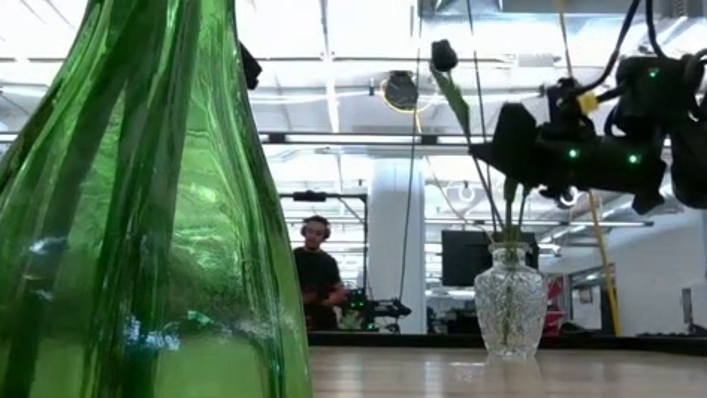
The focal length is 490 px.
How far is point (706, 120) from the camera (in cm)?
44.8
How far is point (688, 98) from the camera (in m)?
0.472
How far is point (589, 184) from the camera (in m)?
0.517
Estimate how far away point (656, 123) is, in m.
0.479
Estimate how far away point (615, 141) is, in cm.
49.4
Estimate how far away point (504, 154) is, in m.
0.497
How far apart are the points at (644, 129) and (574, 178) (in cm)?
7.8
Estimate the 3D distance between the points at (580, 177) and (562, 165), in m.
0.022
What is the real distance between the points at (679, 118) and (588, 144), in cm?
8.0
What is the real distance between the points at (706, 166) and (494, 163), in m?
0.183
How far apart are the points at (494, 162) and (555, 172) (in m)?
0.078
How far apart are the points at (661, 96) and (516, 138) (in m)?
0.138
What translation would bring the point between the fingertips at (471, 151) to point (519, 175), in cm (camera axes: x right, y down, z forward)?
4.8, 3.8, -3.7
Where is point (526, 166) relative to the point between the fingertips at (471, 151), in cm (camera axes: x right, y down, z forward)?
4.4, 3.4, -7.1
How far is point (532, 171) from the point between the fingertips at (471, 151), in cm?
10.1
